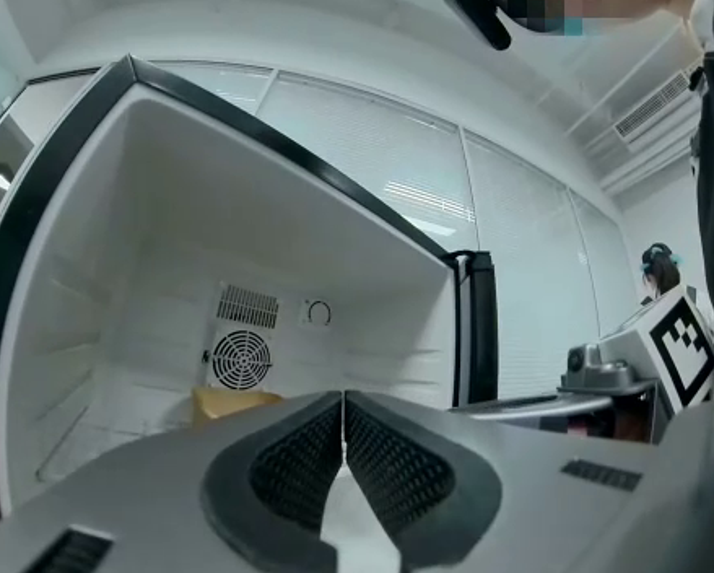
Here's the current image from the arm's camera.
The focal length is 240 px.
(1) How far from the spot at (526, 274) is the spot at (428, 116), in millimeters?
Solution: roughly 1026 millimeters
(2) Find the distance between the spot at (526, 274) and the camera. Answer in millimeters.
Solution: roughly 1127 millimeters
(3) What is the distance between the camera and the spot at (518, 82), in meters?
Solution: roughly 1.677 meters
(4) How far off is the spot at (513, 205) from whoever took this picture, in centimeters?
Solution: roughly 124.0 centimeters
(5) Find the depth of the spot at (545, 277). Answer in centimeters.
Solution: roughly 118.1 centimeters
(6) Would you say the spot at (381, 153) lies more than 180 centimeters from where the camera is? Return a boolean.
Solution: false
